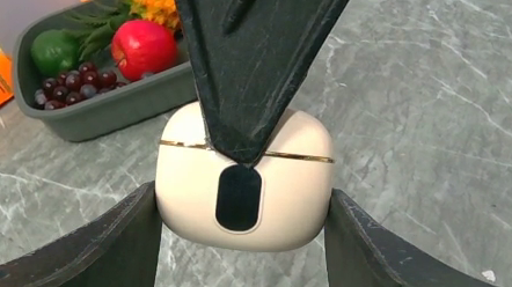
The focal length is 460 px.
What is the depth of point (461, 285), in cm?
7.4
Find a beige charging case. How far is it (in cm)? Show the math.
Position in the image: (243, 177)
Opposite edges: (157, 172), (331, 185)
Apparent size = √((331 − 157)² + (185 − 172)²) = 174 px
Actual size ≈ 5.1 cm
Depth = focal length × actual size ÷ apparent size = 460 × 5.1 ÷ 174 = 13.5 cm
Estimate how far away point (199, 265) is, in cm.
39.1
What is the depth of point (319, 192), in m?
0.13
